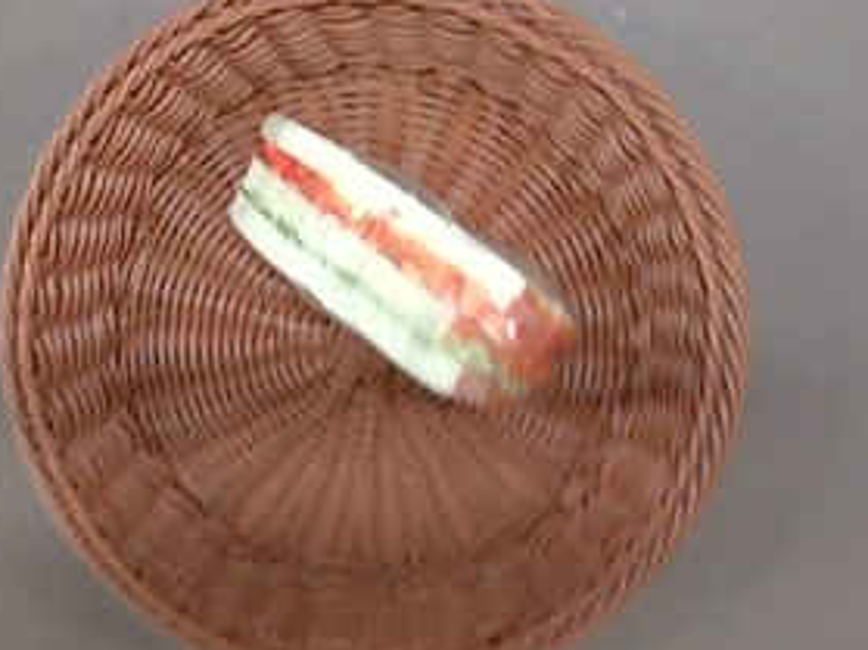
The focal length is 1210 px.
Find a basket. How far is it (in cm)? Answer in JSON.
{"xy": [175, 511], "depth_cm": 52.9}
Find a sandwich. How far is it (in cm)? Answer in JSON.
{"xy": [396, 262], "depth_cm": 41.1}
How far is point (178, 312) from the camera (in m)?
0.516
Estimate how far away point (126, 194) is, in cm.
49.0
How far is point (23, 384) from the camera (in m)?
0.481
